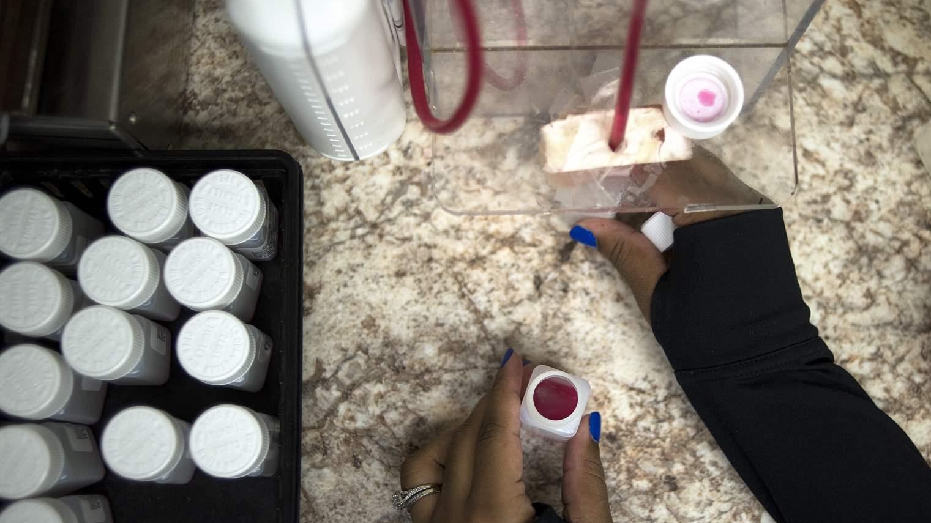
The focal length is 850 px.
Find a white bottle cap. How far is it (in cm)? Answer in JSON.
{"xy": [702, 97], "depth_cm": 47.0}
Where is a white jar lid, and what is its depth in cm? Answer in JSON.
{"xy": [142, 443], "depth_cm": 42.0}
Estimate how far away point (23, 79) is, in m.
0.429
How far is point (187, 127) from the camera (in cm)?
54.1
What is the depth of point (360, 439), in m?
0.518
